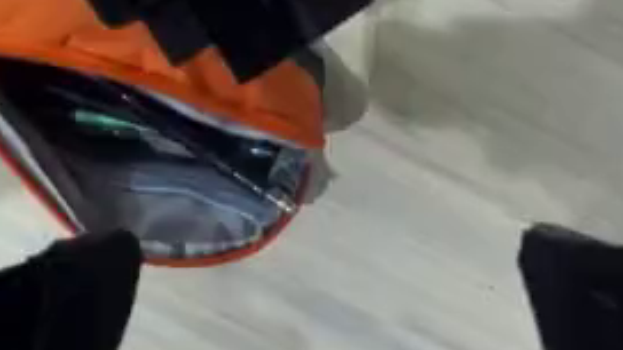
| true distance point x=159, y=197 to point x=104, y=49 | 9 centimetres |
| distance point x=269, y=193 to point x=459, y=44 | 12 centimetres |
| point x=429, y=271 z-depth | 45 centimetres |
